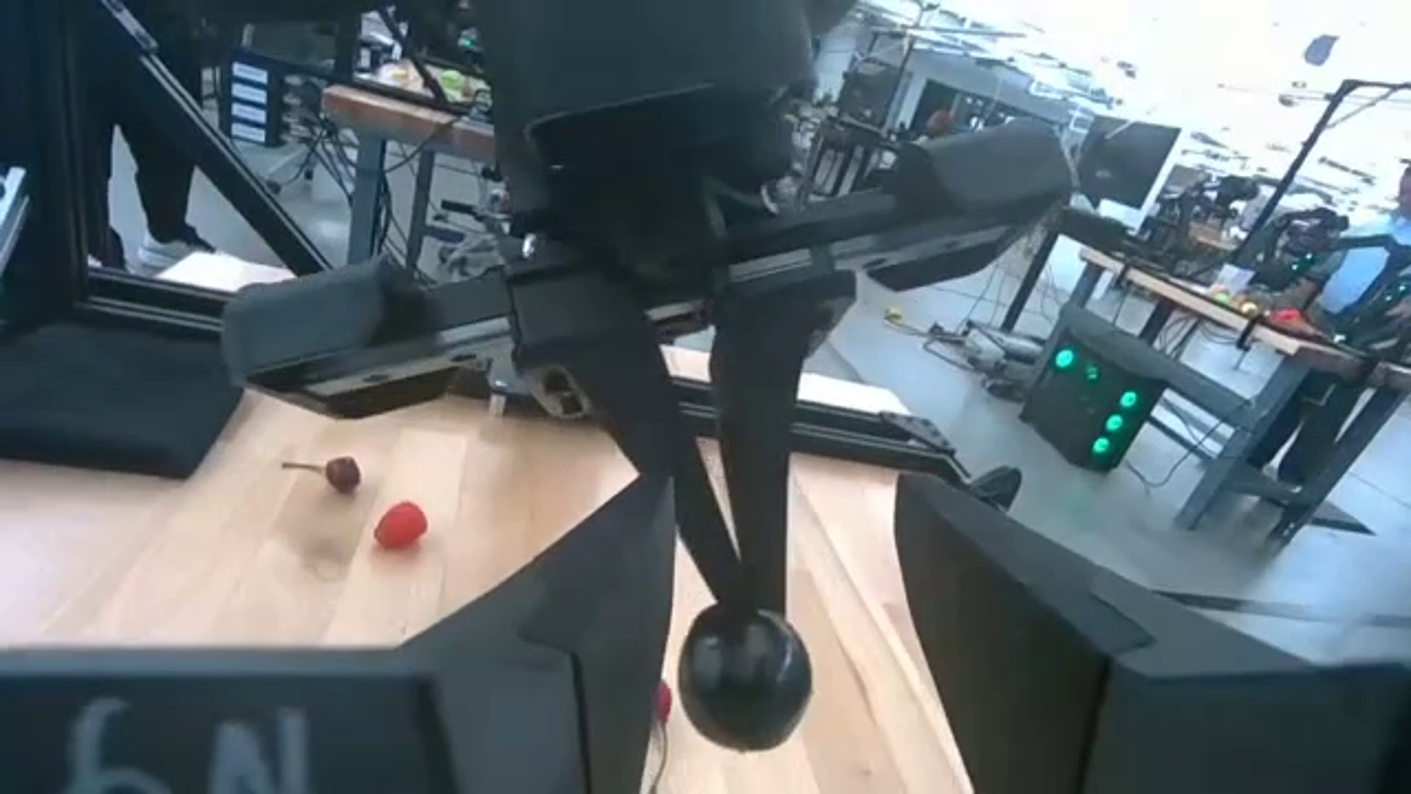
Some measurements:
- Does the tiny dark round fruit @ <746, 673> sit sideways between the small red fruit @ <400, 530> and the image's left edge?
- No
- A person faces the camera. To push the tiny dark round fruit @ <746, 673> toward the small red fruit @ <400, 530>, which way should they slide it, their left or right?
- Right
